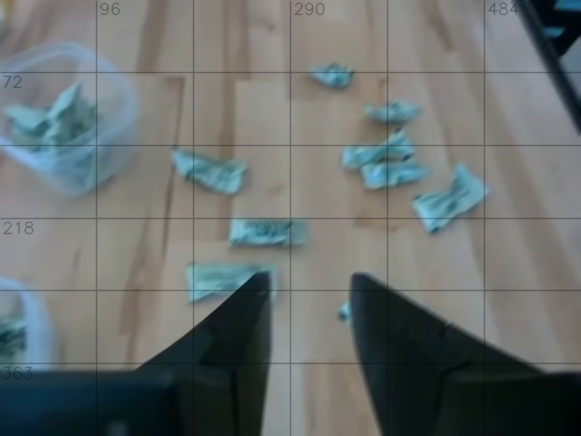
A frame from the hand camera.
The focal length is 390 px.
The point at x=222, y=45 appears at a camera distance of 35.9 centimeters.
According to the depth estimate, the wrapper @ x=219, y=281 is 24.5 centimeters from the camera.
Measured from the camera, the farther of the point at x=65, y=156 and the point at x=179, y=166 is the point at x=179, y=166.
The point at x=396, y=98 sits 35.7 centimeters from the camera.
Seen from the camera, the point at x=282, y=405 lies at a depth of 22.5 centimeters.
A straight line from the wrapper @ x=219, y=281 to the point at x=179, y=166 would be 9.2 centimeters long.
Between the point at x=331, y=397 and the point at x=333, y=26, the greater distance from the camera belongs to the point at x=333, y=26.
